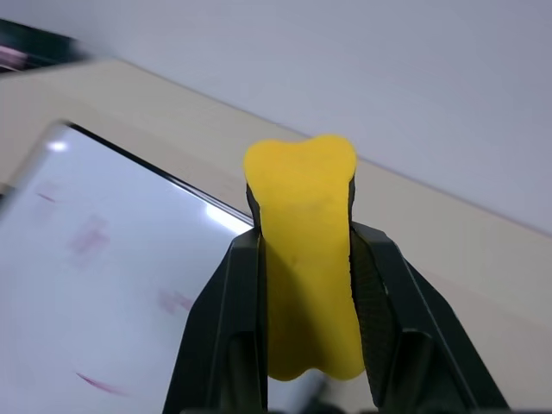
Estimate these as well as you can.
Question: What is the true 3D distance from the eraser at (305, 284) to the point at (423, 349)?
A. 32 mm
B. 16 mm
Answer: A.

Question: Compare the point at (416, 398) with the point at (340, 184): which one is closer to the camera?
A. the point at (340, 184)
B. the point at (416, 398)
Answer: B.

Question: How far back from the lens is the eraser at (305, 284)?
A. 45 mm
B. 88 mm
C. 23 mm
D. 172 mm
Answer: B.

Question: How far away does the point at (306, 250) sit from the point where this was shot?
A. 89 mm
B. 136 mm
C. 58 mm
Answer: A.

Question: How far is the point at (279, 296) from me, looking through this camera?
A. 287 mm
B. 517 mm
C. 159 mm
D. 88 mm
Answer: D.

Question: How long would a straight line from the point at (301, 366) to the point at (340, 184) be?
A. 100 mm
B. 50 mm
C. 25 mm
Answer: B.

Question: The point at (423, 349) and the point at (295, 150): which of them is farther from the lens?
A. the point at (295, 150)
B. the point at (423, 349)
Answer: A.

